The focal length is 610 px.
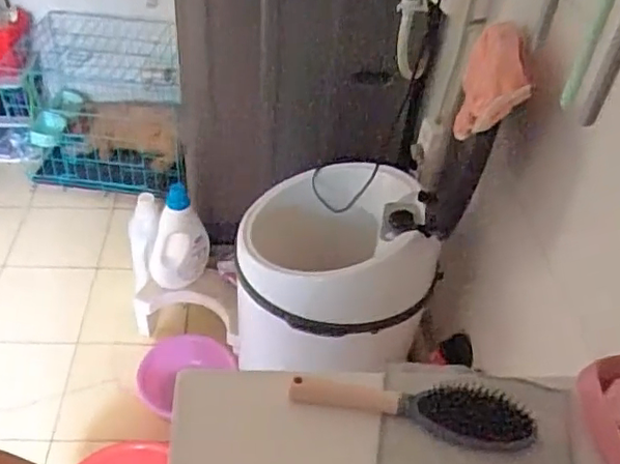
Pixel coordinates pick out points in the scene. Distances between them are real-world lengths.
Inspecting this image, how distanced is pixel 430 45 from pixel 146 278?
0.902 m

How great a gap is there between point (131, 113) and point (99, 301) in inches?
26.20

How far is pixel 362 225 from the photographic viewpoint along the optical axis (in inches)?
51.11

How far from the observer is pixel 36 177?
78.58 inches

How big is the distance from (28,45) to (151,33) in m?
0.461

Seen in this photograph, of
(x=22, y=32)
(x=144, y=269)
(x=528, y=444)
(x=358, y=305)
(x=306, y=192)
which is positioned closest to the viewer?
(x=528, y=444)

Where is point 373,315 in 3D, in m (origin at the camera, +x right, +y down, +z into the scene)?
(0.110, 0.150, 1.115)

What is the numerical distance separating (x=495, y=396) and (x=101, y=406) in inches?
47.42

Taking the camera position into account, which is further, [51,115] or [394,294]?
[51,115]

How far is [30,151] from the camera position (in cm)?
212.5

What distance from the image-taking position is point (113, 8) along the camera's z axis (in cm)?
210.3

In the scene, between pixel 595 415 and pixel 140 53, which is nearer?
pixel 595 415

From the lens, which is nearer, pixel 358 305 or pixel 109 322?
pixel 358 305

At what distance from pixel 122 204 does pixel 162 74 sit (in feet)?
1.573

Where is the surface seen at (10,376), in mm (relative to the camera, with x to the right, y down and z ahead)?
(-815, 394, 1575)

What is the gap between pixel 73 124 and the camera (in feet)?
6.712

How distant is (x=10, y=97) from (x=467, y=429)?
186.5cm

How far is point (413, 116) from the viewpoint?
1.592 meters

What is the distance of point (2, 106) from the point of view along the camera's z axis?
6.498 ft

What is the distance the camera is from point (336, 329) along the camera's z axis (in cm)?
109.9

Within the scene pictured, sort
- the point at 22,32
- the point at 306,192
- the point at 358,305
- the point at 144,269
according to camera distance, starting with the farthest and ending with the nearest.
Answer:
the point at 22,32
the point at 144,269
the point at 306,192
the point at 358,305

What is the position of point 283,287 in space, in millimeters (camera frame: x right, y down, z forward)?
(-49, 99, 1089)

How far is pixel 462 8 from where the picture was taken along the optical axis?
1.188 m
